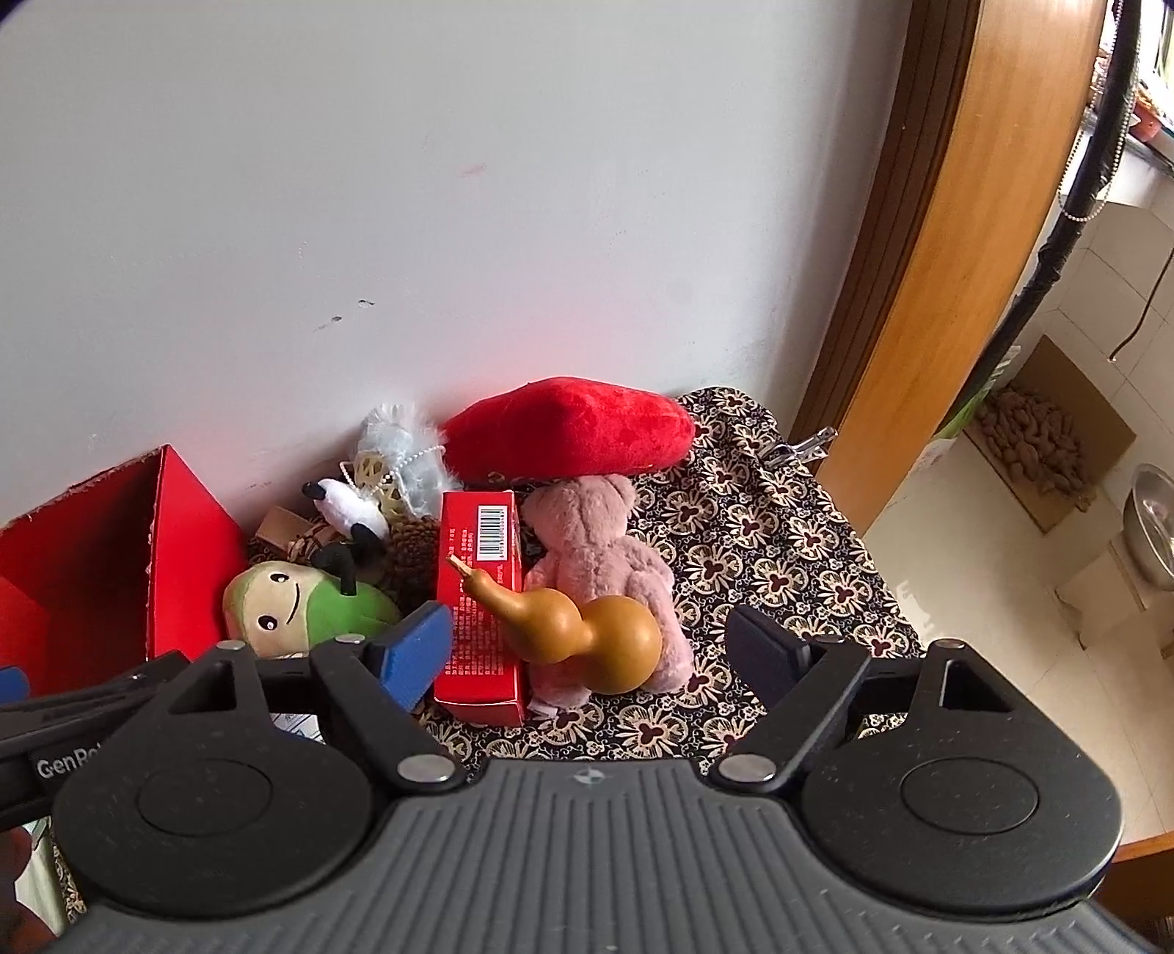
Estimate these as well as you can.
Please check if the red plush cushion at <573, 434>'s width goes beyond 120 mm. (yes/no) no
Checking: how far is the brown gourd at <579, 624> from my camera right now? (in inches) 11.0 in.
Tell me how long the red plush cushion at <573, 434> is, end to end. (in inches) 7.4 in, roughly.
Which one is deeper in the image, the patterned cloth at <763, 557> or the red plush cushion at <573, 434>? The patterned cloth is deeper.
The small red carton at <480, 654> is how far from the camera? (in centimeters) Somewhere near 28.2 cm.
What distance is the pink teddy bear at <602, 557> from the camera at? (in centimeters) It's roughly 36.1 cm from the lens.
